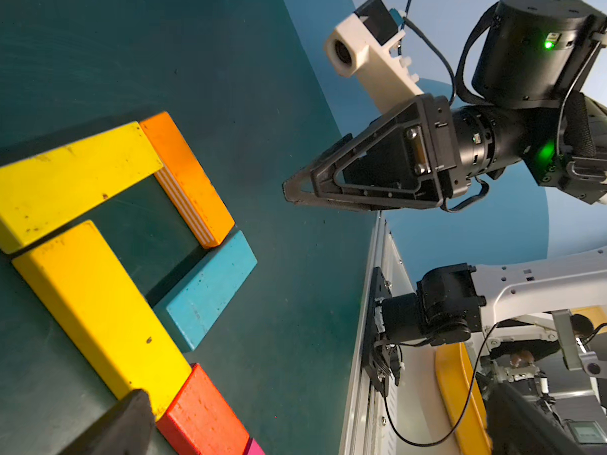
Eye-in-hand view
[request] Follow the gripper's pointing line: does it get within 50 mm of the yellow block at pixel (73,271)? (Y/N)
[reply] N
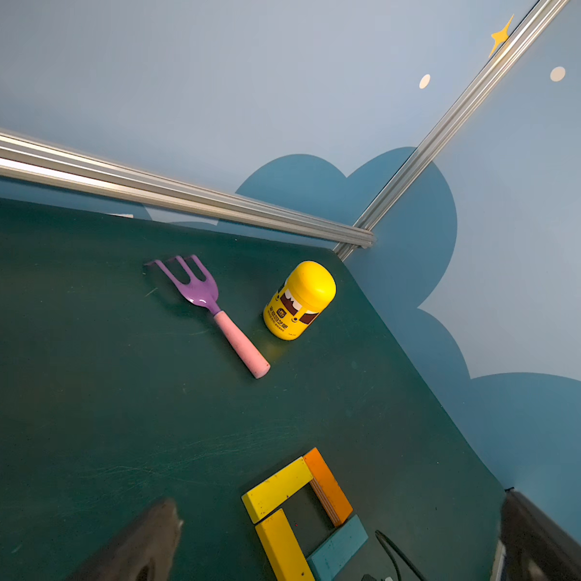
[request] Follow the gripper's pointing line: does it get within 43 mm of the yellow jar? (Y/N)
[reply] N
